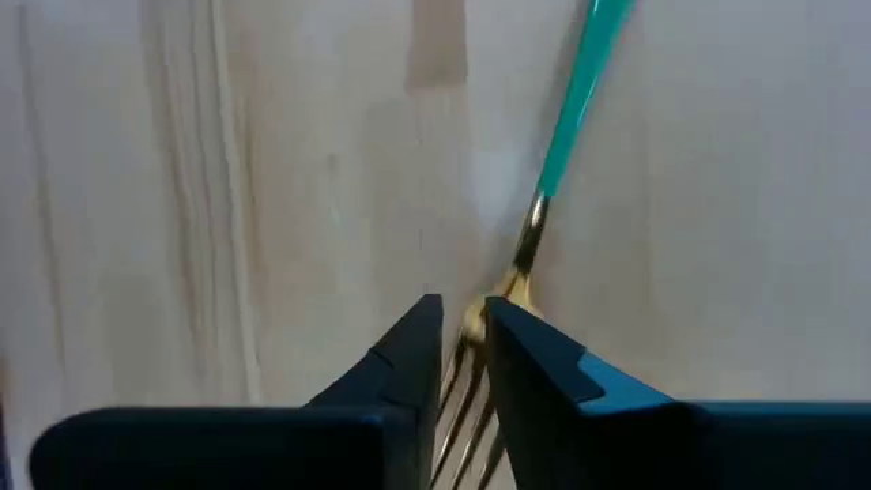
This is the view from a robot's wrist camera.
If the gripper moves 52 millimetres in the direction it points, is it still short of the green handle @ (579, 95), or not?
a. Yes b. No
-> b
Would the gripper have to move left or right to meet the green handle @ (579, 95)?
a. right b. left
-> a
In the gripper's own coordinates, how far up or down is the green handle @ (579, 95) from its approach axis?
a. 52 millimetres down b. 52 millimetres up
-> b
